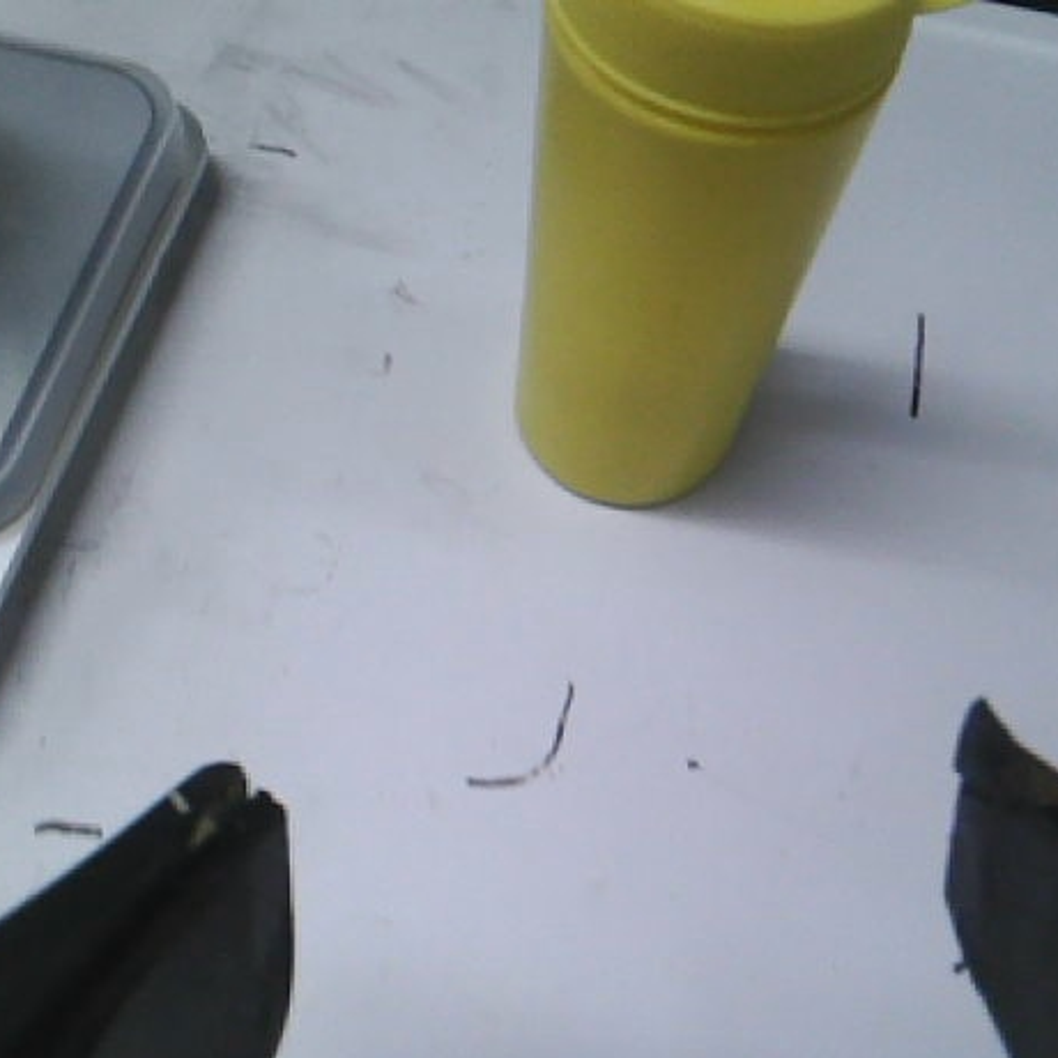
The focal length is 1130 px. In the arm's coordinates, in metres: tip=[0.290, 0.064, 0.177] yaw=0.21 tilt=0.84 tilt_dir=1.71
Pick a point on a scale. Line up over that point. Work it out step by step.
Scale: at (72, 166)
Where the gripper would land: (564, 988)
Error right in the picture ≈ -0.128 m
Error up in the picture ≈ 0.195 m
Picture right, in the arm's axes = (cos(yaw), sin(yaw)) = (cos(0.21), sin(0.21)) = (0.978, 0.208)
Picture up, in the arm's axes = (-sin(yaw), cos(yaw)) = (-0.208, 0.978)
Move = error right × picture right + error up × picture up = -0.128 × (0.978, 0.208) + 0.195 × (-0.208, 0.978) = (-0.166, 0.164) m
Target = tip + move = (0.290, 0.064) + (-0.166, 0.164) = (0.124, 0.228) m
Distance to move = √((-0.166)² + 0.164²) = 0.233 m
Lined up to begin with (within 0.02 m)? 0.233 ≥ 0.02, so no
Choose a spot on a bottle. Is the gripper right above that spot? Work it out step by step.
Bottle: at (704, 125)
Where the gripper would land: (564, 988)
Error right in the picture ≈ 0.018 m
Error up in the picture ≈ 0.115 m
Picture right, in the arm's axes = (cos(yaw), sin(yaw)) = (cos(0.21), sin(0.21)) = (0.978, 0.208)
Picture up, in the arm's axes = (-sin(yaw), cos(yaw)) = (-0.208, 0.978)
Move = error right × picture right + error up × picture up = 0.018 × (0.978, 0.208) + 0.115 × (-0.208, 0.978) = (-0.006, 0.116) m
Target = tip + move = (0.290, 0.064) + (-0.006, 0.116) = (0.284, 0.180) m
Distance to move = √((-0.006)² + 0.116²) = 0.116 m
Lined up (within 0.02 m)? 0.116 ≥ 0.02, so no
